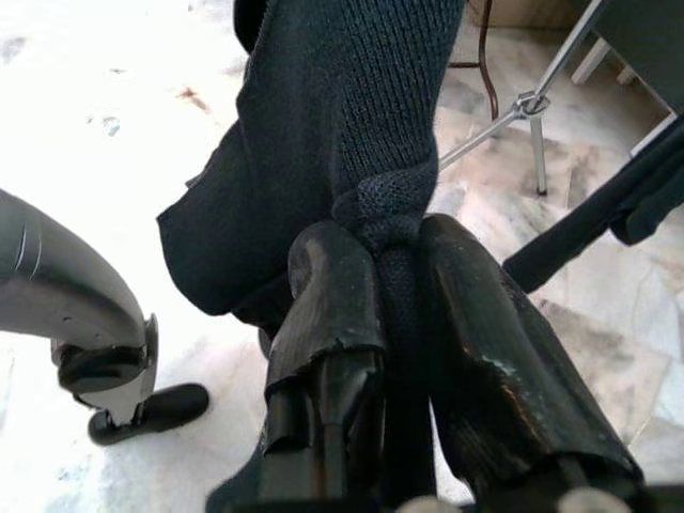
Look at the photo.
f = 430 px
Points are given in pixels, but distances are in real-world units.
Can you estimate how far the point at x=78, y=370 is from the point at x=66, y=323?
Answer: About 0.079 m.
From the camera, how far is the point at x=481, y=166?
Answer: The camera is 1.224 m from the point at x=481, y=166.
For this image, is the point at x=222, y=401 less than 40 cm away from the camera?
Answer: no
